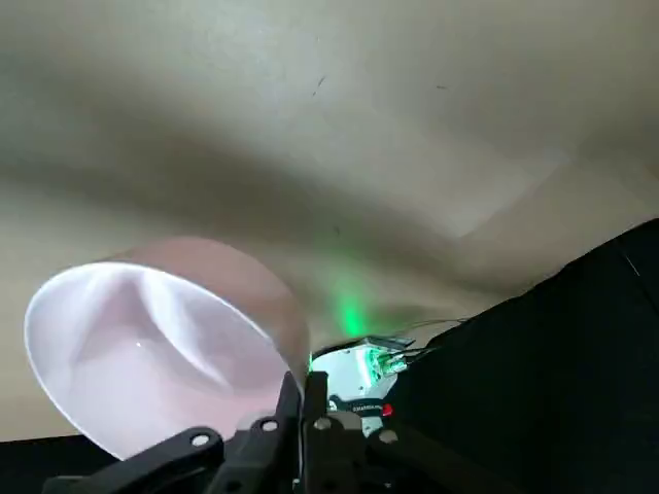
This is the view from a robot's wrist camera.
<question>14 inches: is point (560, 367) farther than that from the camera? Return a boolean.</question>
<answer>true</answer>
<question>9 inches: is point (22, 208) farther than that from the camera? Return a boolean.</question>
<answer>true</answer>
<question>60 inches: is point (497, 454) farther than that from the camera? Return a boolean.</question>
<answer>false</answer>
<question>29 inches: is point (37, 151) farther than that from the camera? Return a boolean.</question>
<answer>false</answer>
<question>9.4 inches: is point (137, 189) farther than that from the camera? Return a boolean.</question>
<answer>true</answer>
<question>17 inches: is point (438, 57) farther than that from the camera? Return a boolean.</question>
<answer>false</answer>
